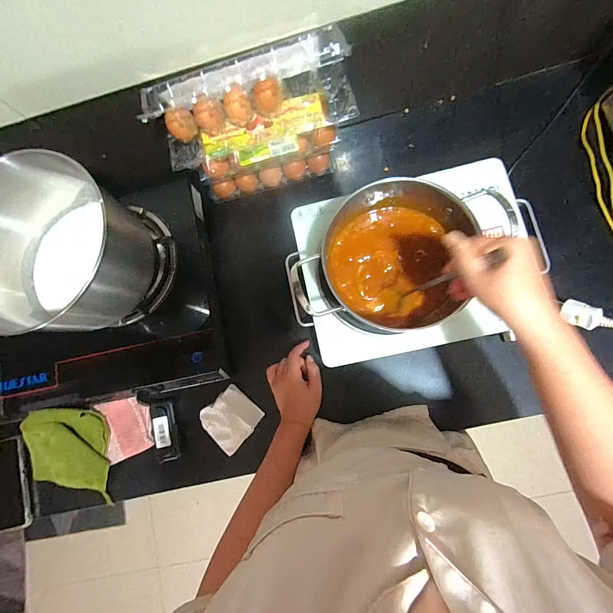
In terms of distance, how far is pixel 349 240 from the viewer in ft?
1.60

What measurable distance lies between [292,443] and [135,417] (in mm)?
307

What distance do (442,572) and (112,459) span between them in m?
0.58

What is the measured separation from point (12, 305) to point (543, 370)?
66.7 centimetres

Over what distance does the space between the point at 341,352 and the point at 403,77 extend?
1.695ft

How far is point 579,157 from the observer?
53.6cm

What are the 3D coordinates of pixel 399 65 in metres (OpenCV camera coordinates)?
(0.168, -0.434, 0.542)

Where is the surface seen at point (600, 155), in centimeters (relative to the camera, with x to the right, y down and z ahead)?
(51.8, -26.7, 52.9)

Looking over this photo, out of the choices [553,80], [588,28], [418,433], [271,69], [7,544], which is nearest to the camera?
[271,69]

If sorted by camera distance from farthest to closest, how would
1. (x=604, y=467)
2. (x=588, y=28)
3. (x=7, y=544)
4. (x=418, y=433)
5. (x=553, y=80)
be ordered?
1. (x=7, y=544)
2. (x=553, y=80)
3. (x=588, y=28)
4. (x=418, y=433)
5. (x=604, y=467)

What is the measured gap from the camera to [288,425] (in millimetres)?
480

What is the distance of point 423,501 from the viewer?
219 millimetres

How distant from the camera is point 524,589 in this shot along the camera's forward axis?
0.17 metres

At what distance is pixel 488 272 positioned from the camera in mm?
298

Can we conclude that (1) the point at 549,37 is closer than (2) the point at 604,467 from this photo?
No

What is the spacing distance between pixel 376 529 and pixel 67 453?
0.59 meters

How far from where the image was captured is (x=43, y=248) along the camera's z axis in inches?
18.33

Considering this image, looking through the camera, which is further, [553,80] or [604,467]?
[553,80]

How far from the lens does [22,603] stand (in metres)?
1.34

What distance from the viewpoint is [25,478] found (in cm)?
56.4

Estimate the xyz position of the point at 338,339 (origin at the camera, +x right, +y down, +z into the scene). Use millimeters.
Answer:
(56, 58, 527)

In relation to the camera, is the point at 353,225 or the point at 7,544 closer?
the point at 353,225

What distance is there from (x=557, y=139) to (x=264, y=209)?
560mm
